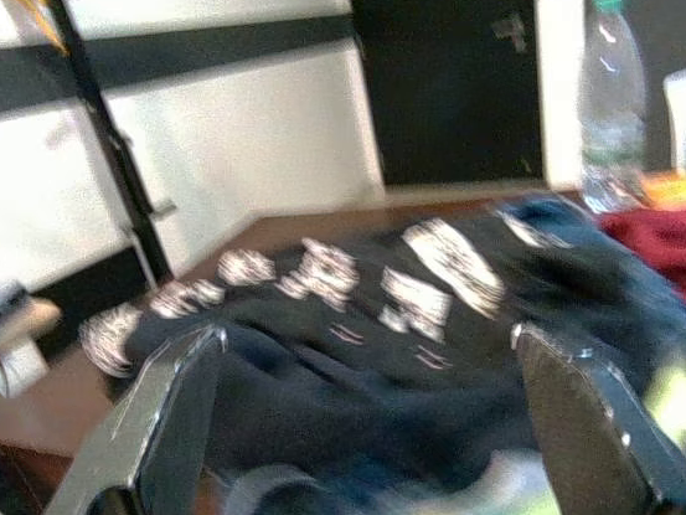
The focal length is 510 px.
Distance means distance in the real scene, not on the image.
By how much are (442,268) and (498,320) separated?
63mm

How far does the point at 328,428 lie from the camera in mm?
194

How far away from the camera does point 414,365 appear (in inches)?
8.83

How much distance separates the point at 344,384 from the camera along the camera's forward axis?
210 mm

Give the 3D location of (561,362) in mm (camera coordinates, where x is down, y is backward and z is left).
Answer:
(19, -91, -39)

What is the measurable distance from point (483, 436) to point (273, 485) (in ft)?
0.265

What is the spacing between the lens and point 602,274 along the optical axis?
26.2 centimetres

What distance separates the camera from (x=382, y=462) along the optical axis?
0.190 meters

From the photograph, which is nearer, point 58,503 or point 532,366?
point 58,503

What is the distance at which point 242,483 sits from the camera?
0.193m

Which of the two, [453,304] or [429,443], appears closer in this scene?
[429,443]

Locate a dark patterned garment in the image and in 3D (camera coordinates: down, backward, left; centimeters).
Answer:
[360,322], at (3.3, -26.5, -0.9)

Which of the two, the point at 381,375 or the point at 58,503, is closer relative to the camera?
the point at 58,503

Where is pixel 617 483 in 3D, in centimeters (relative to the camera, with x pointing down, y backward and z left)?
(3.2, -7.2, -3.9)

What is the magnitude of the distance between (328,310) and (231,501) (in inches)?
4.41

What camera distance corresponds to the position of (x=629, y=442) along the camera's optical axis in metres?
0.071

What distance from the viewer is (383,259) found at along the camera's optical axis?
32.8 cm

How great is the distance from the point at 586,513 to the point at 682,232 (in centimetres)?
44.7
